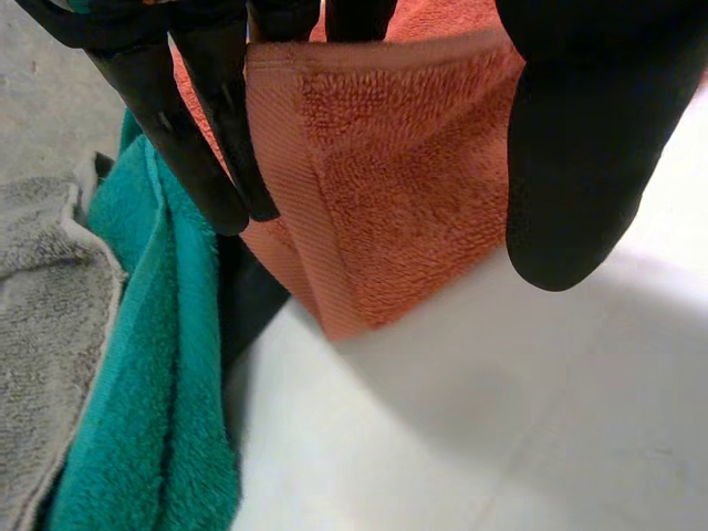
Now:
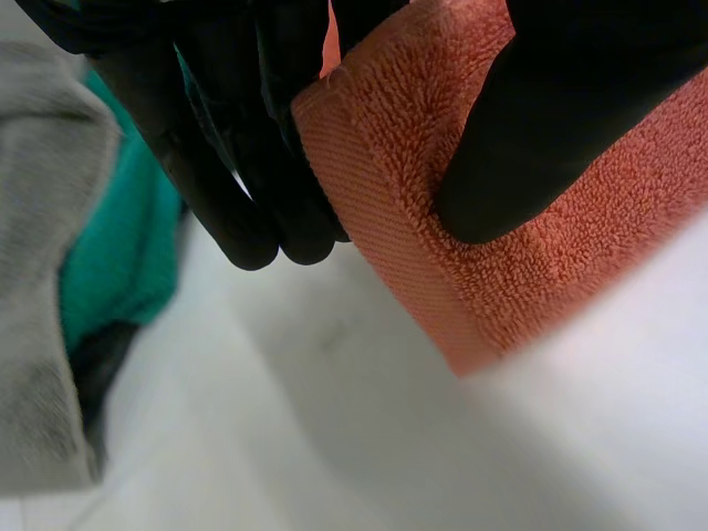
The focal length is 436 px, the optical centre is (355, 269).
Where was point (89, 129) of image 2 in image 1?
[87, 276]
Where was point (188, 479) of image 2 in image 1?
out of view
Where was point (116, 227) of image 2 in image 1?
[122, 439]
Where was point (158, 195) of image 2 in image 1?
[185, 360]
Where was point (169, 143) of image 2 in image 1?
moved
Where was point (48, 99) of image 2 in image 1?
[37, 247]
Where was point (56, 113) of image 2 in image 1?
[50, 263]
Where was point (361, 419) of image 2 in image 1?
out of view
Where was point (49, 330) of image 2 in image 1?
out of view
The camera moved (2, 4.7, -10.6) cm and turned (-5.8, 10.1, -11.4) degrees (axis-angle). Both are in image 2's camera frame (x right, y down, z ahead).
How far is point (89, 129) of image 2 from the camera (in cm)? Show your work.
In image 1: (87, 276)
Lens distortion: small
Without the rotation = (87, 276) rotated by (5.8, -10.1, 11.4) degrees = (-27, 160)
Parallax in x = -27 - 89 = -116 px
Pixels from centre = -27 - 355 = -382 px
Depth = (focal length * move right - pixels from centre * move ahead) / parallax = (436 * 2 - (-382) * (-10.6)) / (-116) = (872 - 4049.2) / (-116) = -3177.2 / (-116) = 27.4 cm
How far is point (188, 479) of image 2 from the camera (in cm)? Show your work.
In image 1: out of view, so can't triangulate
Depth ≈ 20.4 cm
